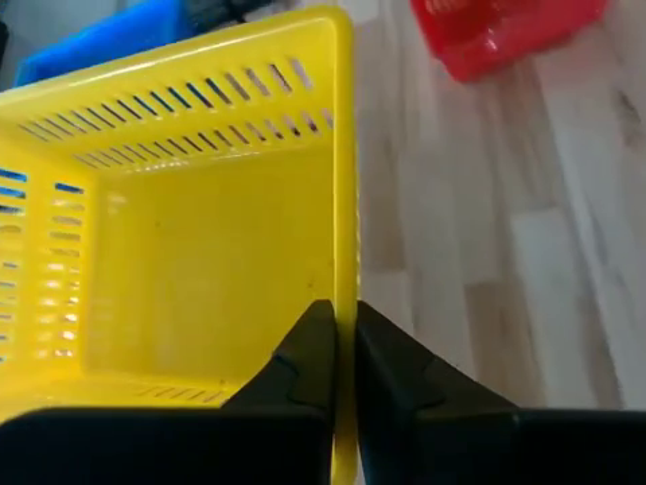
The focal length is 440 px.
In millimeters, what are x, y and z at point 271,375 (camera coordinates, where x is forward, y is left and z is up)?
(67, 8, -20)

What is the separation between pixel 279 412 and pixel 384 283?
0.351 metres

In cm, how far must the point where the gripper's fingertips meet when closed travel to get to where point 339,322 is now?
1.6

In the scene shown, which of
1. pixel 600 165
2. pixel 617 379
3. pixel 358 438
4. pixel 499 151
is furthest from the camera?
pixel 499 151

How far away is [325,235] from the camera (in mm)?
179

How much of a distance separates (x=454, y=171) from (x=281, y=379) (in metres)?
0.353

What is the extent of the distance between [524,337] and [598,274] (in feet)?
0.226

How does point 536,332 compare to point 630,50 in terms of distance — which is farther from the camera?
point 630,50

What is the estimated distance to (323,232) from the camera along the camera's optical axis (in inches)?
7.07

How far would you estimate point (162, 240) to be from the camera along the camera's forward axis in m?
0.206

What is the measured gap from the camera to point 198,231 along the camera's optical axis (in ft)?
0.657

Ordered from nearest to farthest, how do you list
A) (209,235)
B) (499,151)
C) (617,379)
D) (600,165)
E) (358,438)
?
(358,438), (209,235), (617,379), (600,165), (499,151)

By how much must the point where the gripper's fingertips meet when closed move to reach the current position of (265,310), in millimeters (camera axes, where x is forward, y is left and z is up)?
(72, 30, -8)

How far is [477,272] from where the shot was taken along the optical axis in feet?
1.158

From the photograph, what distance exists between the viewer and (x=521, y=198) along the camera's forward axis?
356 mm

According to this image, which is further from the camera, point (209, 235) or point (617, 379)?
point (617, 379)

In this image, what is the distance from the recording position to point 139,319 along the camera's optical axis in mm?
203

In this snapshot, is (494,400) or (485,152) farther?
(485,152)

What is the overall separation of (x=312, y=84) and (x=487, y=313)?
0.833 feet

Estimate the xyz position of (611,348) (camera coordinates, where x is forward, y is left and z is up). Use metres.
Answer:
(0.301, -0.197, -0.072)

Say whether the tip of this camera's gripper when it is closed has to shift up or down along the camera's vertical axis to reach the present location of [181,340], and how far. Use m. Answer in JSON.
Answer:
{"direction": "down", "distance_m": 0.024}

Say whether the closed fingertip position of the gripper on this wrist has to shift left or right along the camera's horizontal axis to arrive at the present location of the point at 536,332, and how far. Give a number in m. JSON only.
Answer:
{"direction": "right", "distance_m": 0.150}

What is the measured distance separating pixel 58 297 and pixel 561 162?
0.363 metres

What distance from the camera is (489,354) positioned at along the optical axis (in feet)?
1.085

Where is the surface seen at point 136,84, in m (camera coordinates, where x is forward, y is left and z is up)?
(0.158, 0.069, 0.058)

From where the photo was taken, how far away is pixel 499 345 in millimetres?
330

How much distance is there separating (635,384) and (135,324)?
311mm
